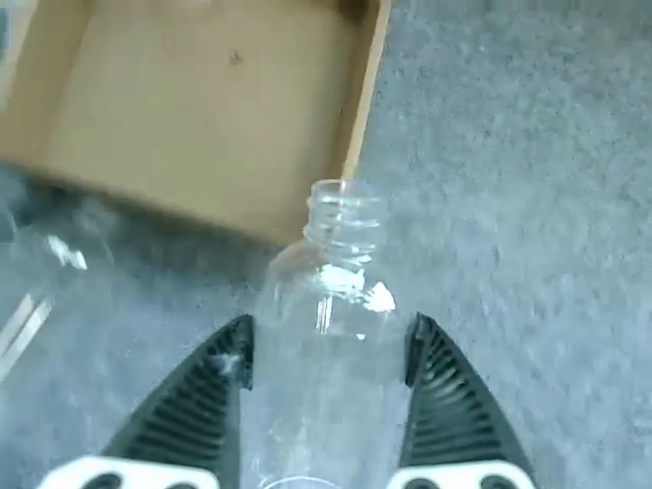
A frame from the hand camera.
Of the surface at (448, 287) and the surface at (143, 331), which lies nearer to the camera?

The closer one is the surface at (143, 331).

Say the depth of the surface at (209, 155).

Maybe 23.9 cm.

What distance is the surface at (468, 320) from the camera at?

Approximately 25.8 cm.

